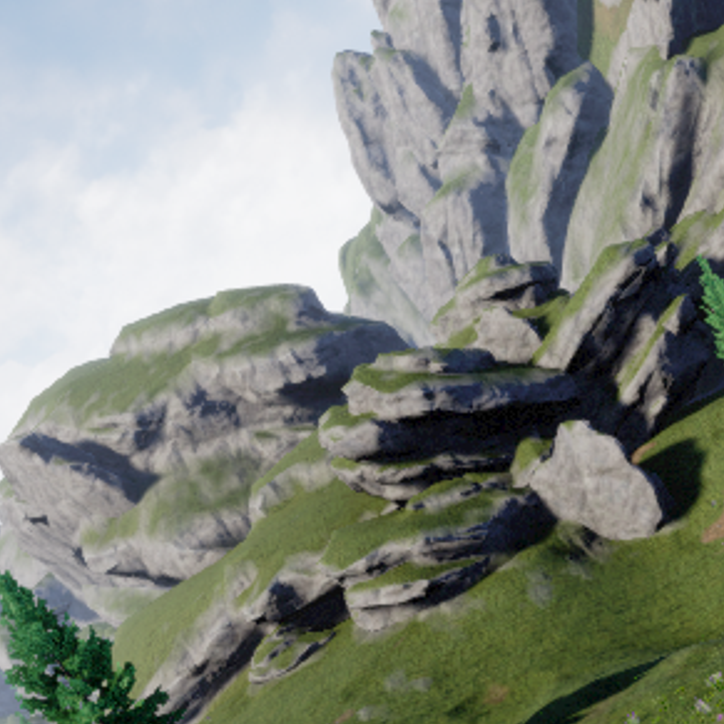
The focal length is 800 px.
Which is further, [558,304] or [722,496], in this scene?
[558,304]

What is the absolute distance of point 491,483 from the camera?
55721 mm

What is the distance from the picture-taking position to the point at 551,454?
2181 inches

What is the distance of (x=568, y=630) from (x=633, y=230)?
44.9 metres

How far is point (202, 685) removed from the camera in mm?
58940

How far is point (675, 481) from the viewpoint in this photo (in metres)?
51.6

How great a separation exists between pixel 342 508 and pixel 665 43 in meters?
56.3

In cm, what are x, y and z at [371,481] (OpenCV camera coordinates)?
(80, 902, 5833)

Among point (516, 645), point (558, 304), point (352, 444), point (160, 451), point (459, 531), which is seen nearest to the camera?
point (516, 645)

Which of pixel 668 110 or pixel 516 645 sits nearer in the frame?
pixel 516 645

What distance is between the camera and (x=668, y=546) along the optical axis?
46.8m

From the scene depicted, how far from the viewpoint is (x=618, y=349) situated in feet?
194

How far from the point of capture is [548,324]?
63093mm

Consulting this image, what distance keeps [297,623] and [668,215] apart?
4906 centimetres

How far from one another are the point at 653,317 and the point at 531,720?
115 ft

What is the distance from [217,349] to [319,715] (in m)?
46.9

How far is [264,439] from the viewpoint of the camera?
80.3 meters

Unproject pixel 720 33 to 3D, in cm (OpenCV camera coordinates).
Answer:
(3472, -3059, 8102)

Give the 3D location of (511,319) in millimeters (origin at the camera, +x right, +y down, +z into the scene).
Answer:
(11775, -2889, 63099)

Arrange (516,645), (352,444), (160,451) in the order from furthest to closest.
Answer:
(160,451) > (352,444) > (516,645)

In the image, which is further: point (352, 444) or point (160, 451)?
point (160, 451)

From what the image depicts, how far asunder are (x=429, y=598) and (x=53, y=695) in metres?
26.1

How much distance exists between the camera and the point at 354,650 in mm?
50005
